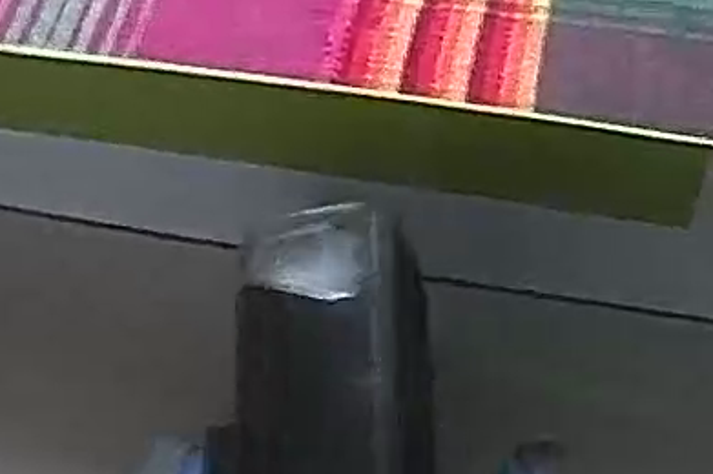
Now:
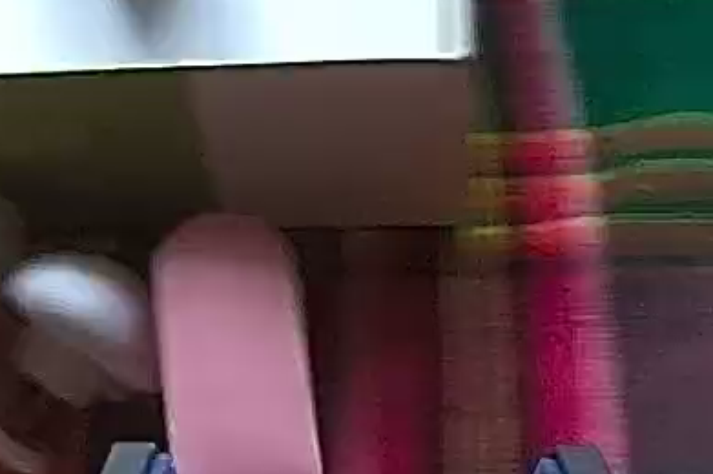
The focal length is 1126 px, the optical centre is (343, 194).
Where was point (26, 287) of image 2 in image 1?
out of view
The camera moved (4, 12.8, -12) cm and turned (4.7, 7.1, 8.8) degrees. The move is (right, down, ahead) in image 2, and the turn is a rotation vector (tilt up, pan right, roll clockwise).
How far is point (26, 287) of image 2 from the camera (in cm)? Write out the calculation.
Same point in image 1: out of view, so can't triangulate
Estimated depth ~ 14.5 cm
